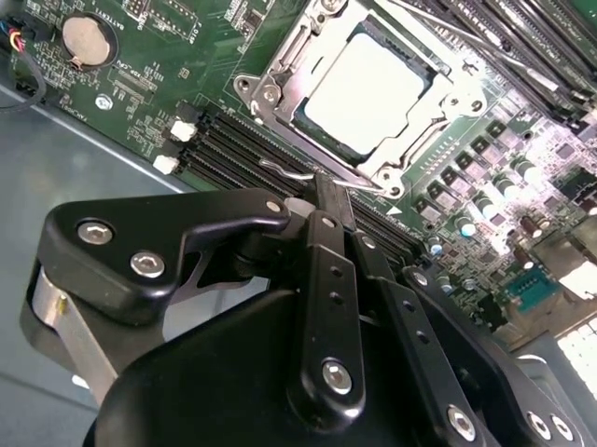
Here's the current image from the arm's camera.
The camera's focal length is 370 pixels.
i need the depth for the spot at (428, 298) 10.8 cm
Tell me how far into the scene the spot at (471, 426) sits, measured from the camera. 6.4 cm
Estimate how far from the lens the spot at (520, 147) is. 18.0 cm
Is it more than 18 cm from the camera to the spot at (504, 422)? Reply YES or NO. NO
